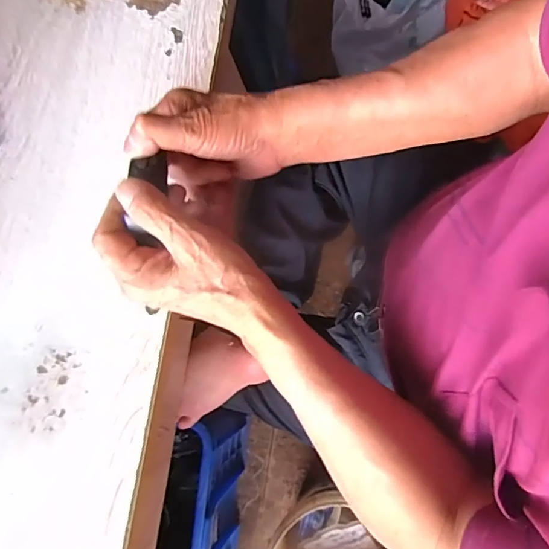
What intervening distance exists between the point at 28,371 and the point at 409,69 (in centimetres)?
38.8

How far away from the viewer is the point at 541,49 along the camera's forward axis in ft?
0.952

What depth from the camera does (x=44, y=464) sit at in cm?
40.0

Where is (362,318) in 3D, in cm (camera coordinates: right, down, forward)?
(9.8, 4.6, 49.4)

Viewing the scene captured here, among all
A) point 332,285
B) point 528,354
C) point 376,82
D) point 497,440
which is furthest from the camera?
point 332,285

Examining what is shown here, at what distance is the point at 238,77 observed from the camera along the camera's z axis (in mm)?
535

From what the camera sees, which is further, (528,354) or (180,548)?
(180,548)

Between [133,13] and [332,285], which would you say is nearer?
[133,13]

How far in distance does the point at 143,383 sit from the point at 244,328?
0.399 feet

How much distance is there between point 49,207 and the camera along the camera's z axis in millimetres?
434

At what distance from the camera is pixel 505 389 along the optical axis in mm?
273

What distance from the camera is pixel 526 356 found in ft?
0.819

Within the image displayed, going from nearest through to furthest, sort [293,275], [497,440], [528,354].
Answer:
[528,354] < [497,440] < [293,275]

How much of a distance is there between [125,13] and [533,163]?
408 millimetres

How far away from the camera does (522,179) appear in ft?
0.872

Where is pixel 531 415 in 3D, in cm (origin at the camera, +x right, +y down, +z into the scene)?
(14.3, 7.7, 24.3)

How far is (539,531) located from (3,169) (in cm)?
49.9

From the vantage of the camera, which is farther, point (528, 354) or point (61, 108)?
point (61, 108)

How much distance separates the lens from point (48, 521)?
1.296ft

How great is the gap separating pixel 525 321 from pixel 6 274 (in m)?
0.412

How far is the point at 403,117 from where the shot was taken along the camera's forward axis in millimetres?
331

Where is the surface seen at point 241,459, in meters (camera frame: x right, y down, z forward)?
(-0.064, 0.411, 1.096)

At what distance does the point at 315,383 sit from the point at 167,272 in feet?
0.408
